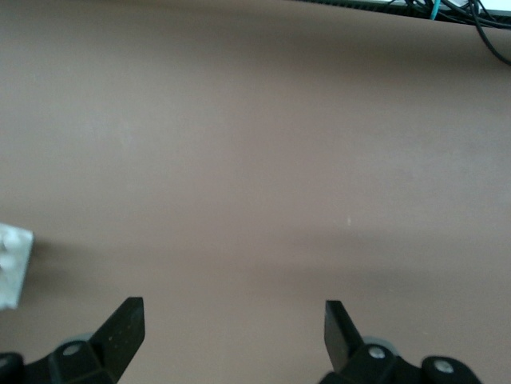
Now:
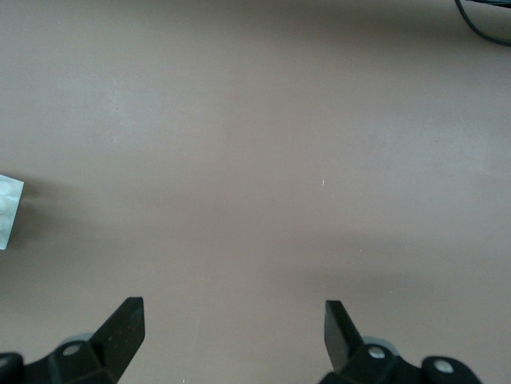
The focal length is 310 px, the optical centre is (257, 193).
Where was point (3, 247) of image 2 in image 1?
[13, 305]
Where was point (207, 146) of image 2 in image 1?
[227, 187]
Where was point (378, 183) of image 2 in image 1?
[408, 216]
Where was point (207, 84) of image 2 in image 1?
[224, 123]
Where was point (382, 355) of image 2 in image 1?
on the gripper
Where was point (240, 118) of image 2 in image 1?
[260, 157]
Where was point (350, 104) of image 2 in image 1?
[374, 136]
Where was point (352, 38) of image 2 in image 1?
[372, 68]
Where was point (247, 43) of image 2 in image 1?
[264, 79]
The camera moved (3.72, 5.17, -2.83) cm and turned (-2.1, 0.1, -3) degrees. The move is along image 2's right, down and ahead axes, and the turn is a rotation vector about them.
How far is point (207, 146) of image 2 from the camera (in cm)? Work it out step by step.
Same point in image 1: (227, 187)
Lens distortion: small
With the camera's turn undone = (227, 187) rotated by (2.1, -0.1, 3) degrees = (227, 174)
Shift in y = 174 − 146 = 28 px
Pixels from centre = 174 − 193 = -19 px
Depth = (focal length × move down − pixels from centre × move ahead) ÷ shift = (310 × 5.17 − (-19) × (-2.83)) ÷ 28 = (1602.7 − 53.77) ÷ 28 = 1548.93 ÷ 28 = 55.3 cm
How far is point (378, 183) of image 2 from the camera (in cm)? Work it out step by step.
Same point in image 1: (408, 216)
Lens distortion: small
With the camera's turn undone = (408, 216) rotated by (2.1, -0.1, 3) degrees = (406, 212)
Shift in y = 212 − 183 = 29 px
Pixels from centre = 212 − 193 = 19 px
Depth = (focal length × move down − pixels from centre × move ahead) ÷ shift = (310 × 5.17 − 19 × (-2.83)) ÷ 29 = (1602.7 − (-53.77)) ÷ 29 = 1656.47 ÷ 29 = 57.1 cm
